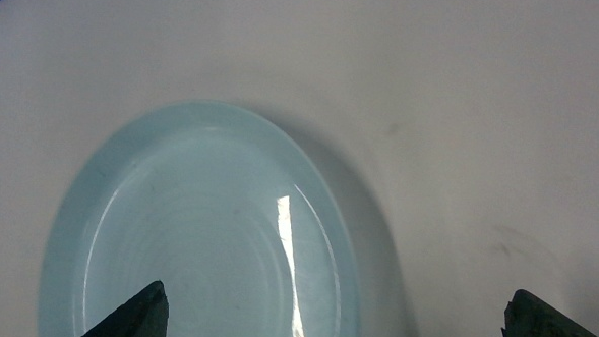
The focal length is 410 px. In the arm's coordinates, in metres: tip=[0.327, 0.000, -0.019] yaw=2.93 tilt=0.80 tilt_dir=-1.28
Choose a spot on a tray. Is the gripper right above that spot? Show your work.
Tray: pixel (200, 278)
Going straight down, the gripper lands at: (392, 287)
Error right in the image ≈ -0.088 m
Error up in the image ≈ 0.001 m
Image right, in the arm's axes = (cos(yaw), sin(yaw)) = (cos(2.93), sin(2.93)) = (-0.978, 0.210)
Image up, in the arm's axes = (-sin(yaw), cos(yaw)) = (-0.210, -0.978)
Move = error right × image right + error up × image up = -0.088 × (-0.978, 0.210) + 0.001 × (-0.210, -0.978) = (0.086, -0.019) m
Goal = tip + move = (0.327, 0.000) + (0.086, -0.019) = (0.413, -0.019) m
Length of the move = √(0.086² + (-0.019)²) = 0.088 m
Lined up (within 0.02 m)? 0.088 ≥ 0.02, so no
